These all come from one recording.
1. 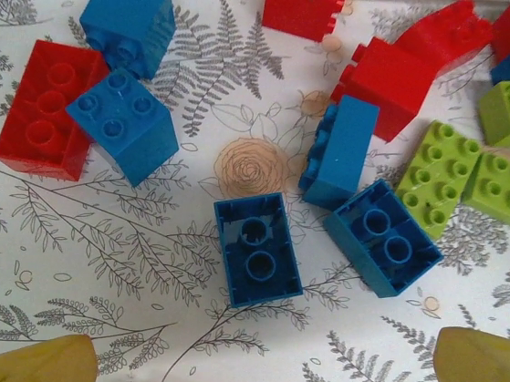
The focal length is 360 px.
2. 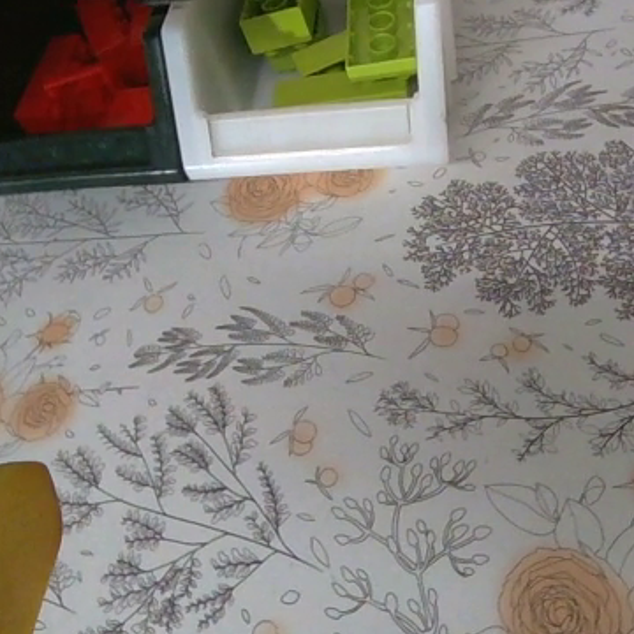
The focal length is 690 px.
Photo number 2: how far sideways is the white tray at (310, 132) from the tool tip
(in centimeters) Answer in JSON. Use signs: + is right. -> {"right_cm": -1.7}
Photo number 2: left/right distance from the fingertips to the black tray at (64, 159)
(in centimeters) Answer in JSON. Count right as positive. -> {"right_cm": -13.7}
